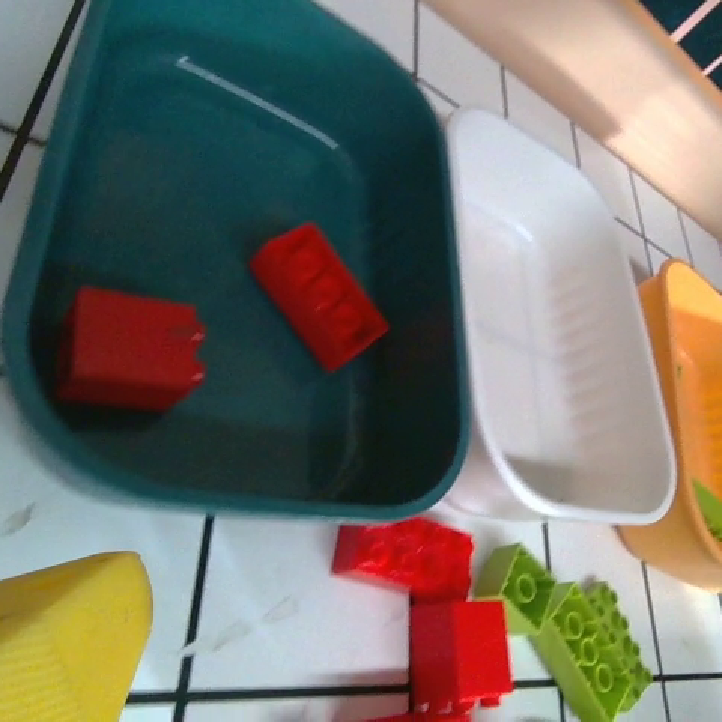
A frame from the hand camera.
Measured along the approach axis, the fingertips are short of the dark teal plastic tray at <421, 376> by 17.1 centimetres.
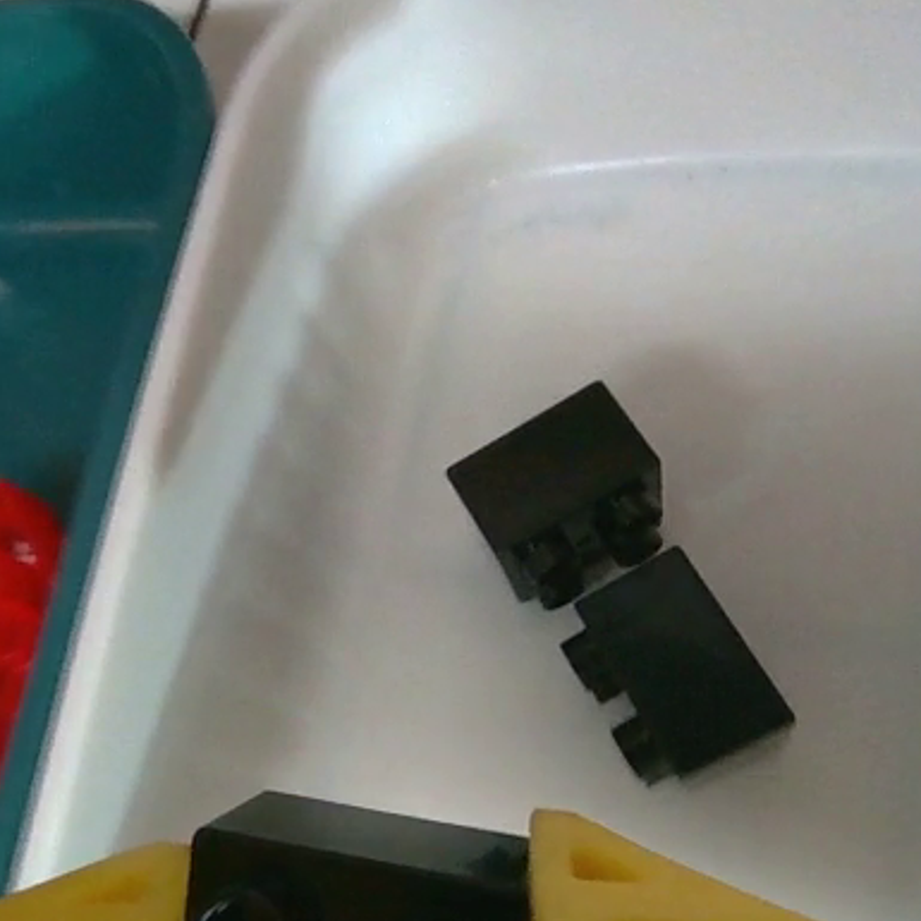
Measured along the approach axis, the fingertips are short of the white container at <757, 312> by 12.2 centimetres.
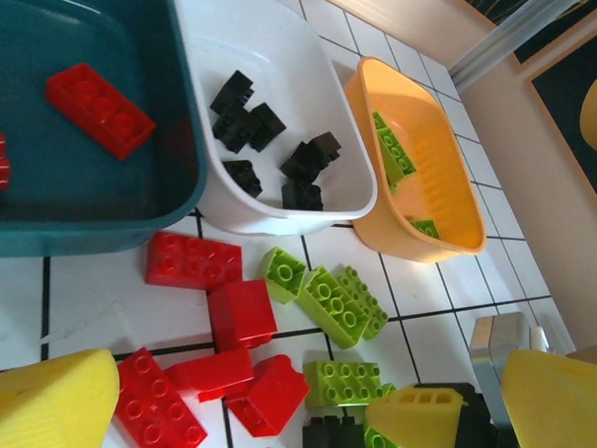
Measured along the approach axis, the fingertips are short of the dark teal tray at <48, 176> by 16.7 centimetres.
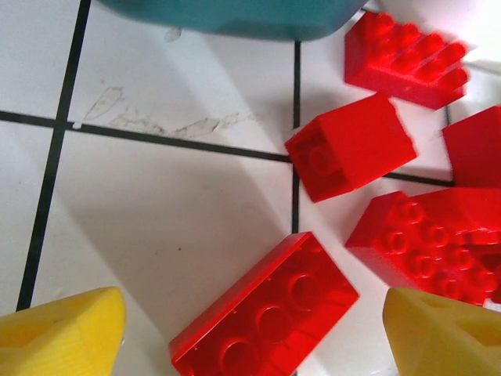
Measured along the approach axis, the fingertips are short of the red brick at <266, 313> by 1.1 centimetres.
